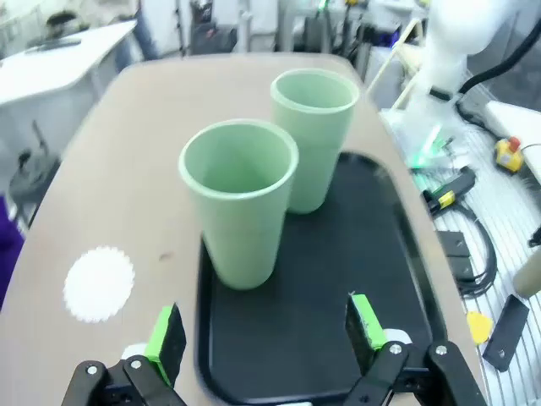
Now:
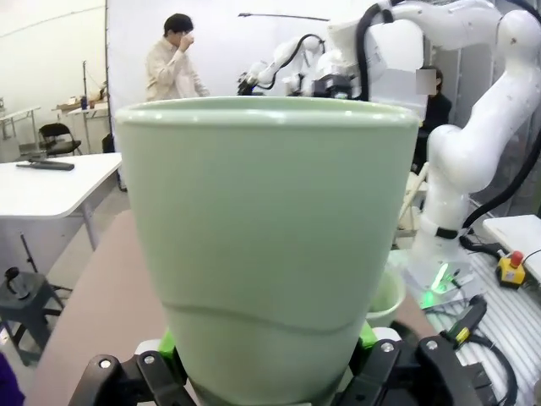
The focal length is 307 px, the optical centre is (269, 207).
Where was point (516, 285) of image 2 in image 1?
[511, 172]
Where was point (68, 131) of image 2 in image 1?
[76, 15]
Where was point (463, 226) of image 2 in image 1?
[459, 91]
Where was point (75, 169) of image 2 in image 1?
[83, 43]
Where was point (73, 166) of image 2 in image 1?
[80, 40]
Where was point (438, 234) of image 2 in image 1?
[431, 93]
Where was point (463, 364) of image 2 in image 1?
[443, 229]
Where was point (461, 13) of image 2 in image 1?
out of view
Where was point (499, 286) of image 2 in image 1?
[493, 168]
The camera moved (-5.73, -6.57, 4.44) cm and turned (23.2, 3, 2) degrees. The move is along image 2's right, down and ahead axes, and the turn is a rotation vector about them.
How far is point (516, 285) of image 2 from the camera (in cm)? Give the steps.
Same point in image 1: (511, 172)
Lens distortion: too large to triangulate
Estimated depth ≈ 66.3 cm
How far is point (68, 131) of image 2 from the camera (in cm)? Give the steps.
Same point in image 1: (76, 15)
Lens distortion: too large to triangulate
Estimated depth ≈ 268.5 cm
